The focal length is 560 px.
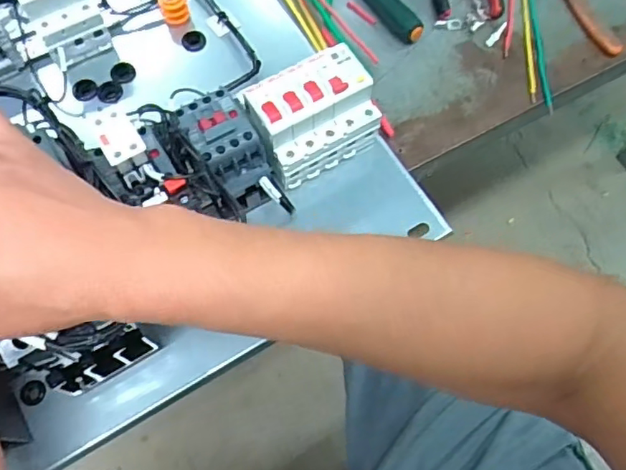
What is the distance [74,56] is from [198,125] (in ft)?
0.61

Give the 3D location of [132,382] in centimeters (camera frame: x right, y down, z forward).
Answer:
(-13.2, 10.8, 41.4)

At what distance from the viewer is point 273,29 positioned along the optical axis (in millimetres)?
530

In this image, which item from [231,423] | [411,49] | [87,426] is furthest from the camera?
[231,423]

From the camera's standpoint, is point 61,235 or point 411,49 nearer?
point 61,235

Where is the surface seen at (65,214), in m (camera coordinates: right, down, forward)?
(-0.114, -0.009, 0.261)

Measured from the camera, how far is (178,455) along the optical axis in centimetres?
99.4

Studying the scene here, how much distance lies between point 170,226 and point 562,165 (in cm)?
112.3

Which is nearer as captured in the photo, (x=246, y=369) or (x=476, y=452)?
(x=476, y=452)

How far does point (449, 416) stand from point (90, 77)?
1.441 ft

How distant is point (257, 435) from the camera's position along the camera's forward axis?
1005 mm

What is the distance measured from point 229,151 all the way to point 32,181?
0.15 m

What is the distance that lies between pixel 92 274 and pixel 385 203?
0.888ft

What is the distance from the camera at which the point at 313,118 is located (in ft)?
1.40

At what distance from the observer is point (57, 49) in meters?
0.49

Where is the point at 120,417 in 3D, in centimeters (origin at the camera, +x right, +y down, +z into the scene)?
(-13.8, 13.1, 40.3)

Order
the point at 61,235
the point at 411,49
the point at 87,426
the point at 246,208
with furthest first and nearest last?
the point at 411,49 > the point at 246,208 > the point at 87,426 > the point at 61,235

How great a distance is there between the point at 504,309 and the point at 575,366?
0.136 feet

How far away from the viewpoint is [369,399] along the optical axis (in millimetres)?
570

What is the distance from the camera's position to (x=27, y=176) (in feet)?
0.88

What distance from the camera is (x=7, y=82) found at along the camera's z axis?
49.6cm

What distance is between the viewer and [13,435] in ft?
1.29
